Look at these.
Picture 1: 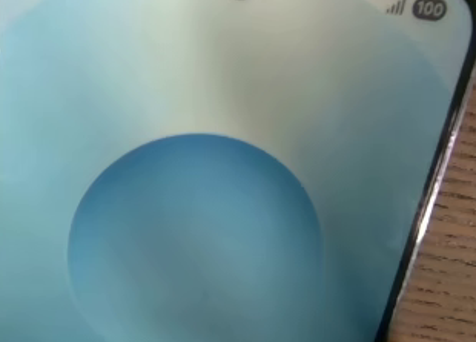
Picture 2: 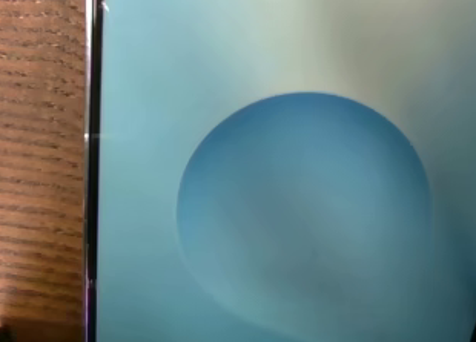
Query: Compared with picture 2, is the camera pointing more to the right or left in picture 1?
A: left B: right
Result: B
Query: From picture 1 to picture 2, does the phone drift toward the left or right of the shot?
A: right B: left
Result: A
